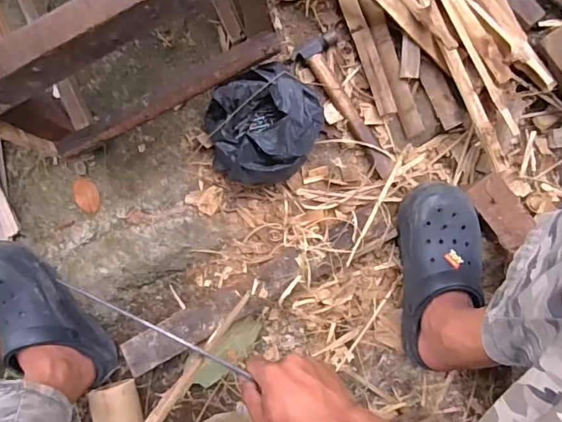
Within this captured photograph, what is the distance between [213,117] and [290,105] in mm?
133

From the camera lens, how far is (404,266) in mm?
694

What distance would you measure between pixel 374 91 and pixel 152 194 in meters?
0.384

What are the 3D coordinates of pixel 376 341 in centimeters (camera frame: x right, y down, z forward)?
(15.0, 20.5, 72.5)

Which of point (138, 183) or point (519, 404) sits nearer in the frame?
point (519, 404)

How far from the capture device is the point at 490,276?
2.328ft

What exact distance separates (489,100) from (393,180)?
18.0cm

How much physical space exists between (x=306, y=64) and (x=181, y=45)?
0.215 m

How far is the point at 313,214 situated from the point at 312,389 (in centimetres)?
33.6

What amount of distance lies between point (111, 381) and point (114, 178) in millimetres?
329

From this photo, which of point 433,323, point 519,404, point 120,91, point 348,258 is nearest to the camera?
point 519,404

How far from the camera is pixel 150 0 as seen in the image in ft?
1.603

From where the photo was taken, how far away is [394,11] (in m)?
0.666

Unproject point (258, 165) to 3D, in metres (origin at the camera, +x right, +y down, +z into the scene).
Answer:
(-0.032, -0.064, 0.662)

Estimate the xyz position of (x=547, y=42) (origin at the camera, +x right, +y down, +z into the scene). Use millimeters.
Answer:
(387, -244, 667)

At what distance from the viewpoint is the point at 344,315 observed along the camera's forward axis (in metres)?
0.722

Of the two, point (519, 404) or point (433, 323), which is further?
point (433, 323)

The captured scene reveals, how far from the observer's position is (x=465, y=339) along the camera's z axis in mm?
574

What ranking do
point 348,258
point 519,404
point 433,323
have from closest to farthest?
point 519,404 < point 433,323 < point 348,258

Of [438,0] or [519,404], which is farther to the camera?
[438,0]

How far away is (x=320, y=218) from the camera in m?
0.724

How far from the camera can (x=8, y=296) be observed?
2.192ft

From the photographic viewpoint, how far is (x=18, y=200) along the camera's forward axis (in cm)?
76.9
